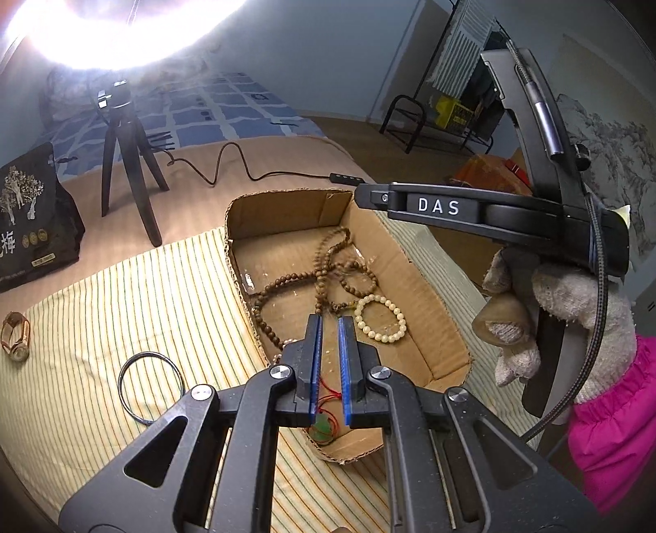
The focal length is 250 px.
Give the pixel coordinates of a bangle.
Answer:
(150, 388)

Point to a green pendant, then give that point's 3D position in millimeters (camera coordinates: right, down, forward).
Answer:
(322, 427), at (-5, 139, 176)

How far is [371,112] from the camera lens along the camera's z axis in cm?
181.5

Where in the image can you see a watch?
[16,335]

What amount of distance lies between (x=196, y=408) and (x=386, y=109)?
2.267 meters

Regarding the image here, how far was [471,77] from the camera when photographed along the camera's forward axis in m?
1.408

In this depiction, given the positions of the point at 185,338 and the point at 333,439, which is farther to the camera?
the point at 185,338

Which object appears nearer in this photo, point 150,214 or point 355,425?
point 355,425

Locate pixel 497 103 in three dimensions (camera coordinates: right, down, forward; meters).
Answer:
(1.483, -1.370, 1.535)

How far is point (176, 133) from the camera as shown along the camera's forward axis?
0.455 meters

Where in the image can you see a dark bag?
[32, 213]

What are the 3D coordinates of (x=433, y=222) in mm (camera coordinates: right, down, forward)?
(44, -15, 98)

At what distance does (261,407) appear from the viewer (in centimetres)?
5.9

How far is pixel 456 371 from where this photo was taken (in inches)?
8.23

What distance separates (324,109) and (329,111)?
53mm

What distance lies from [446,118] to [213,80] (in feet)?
5.483

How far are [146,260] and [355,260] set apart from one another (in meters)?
0.249

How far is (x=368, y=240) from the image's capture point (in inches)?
12.13

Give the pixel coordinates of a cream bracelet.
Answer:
(381, 320)

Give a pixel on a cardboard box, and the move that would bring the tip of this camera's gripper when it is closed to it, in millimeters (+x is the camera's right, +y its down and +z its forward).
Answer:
(431, 295), offset (105, 3, 112)

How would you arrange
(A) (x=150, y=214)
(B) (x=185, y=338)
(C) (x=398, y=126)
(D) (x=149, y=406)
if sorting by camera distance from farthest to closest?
(C) (x=398, y=126) → (A) (x=150, y=214) → (B) (x=185, y=338) → (D) (x=149, y=406)

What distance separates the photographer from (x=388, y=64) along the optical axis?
1478mm

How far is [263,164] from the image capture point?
1.383ft
